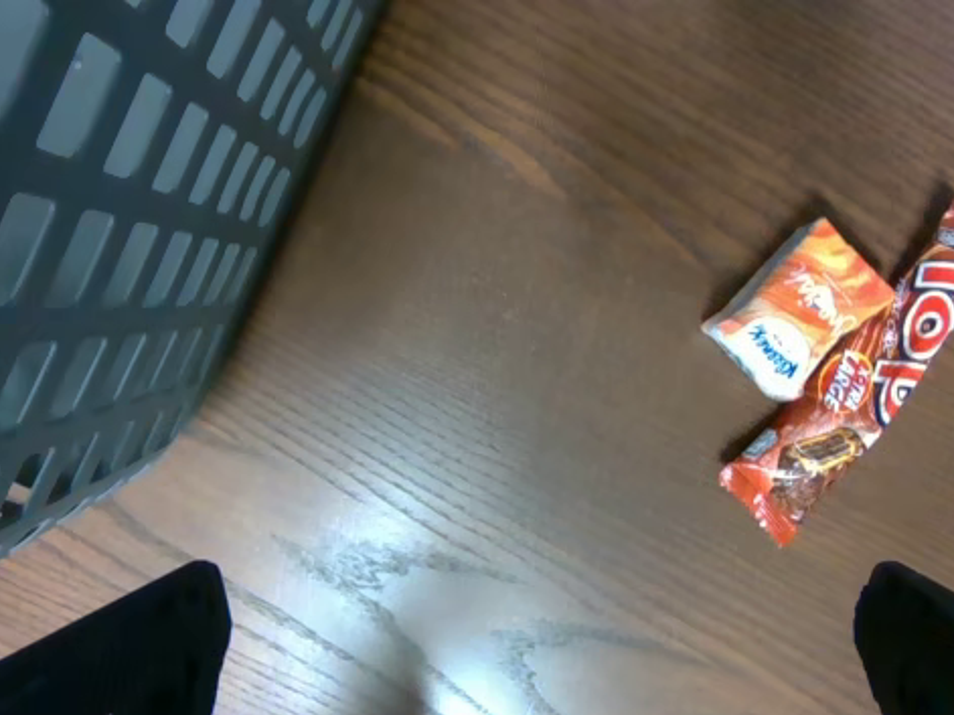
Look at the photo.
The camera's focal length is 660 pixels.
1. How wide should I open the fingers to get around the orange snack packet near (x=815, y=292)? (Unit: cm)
About 4.8 centimetres
